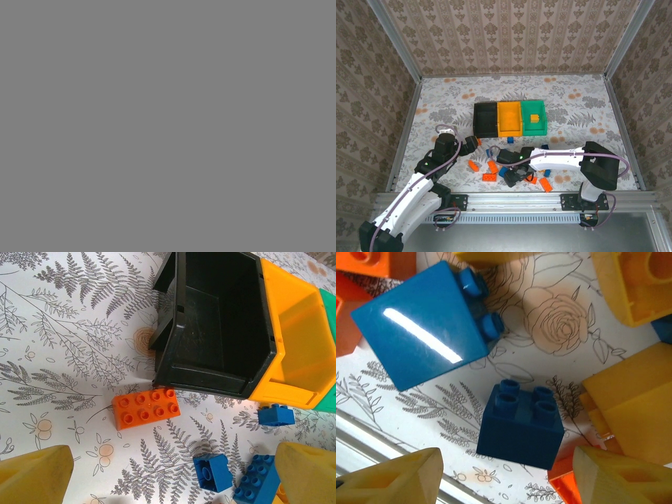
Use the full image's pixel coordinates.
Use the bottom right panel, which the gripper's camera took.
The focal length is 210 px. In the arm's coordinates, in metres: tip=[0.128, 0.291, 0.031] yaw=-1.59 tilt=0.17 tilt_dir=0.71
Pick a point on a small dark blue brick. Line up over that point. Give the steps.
Small dark blue brick: at (520, 427)
Going straight down, the gripper lands at: (508, 455)
Offset right in the picture ~ 0.006 m
Offset up in the picture ~ 0.021 m
Picture right, in the arm's axes = (cos(yaw), sin(yaw)) = (cos(-1.59), sin(-1.59)) = (-0.019, -1.000)
Picture up, in the arm's axes = (-sin(yaw), cos(yaw)) = (1.000, -0.019)
Move = offset right * picture right + offset up * picture up = 0.006 * (-0.019, -1.000) + 0.021 * (1.000, -0.019) = (0.021, -0.006) m
New position = tip + move = (0.128, 0.291) + (0.021, -0.006) = (0.149, 0.285) m
Distance to move = sqrt(0.021**2 + (-0.006)**2) = 0.022 m
Lined up before the move (within 0.02 m)? 0.022 >= 0.02, so no
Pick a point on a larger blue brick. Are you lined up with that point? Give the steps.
Larger blue brick: at (423, 328)
Going straight down, the gripper lands at: (508, 455)
Offset right in the picture ~ -0.026 m
Offset up in the picture ~ 0.058 m
Picture right, in the arm's axes = (cos(yaw), sin(yaw)) = (cos(-1.59), sin(-1.59)) = (-0.019, -1.000)
Picture up, in the arm's axes = (-sin(yaw), cos(yaw)) = (1.000, -0.019)
Move = offset right * picture right + offset up * picture up = -0.026 * (-0.019, -1.000) + 0.058 * (1.000, -0.019) = (0.058, 0.025) m
New position = tip + move = (0.128, 0.291) + (0.058, 0.025) = (0.186, 0.316) m
Distance to move = sqrt(0.058**2 + 0.025**2) = 0.063 m
Lined up (within 0.02 m)? 0.063 >= 0.02, so no
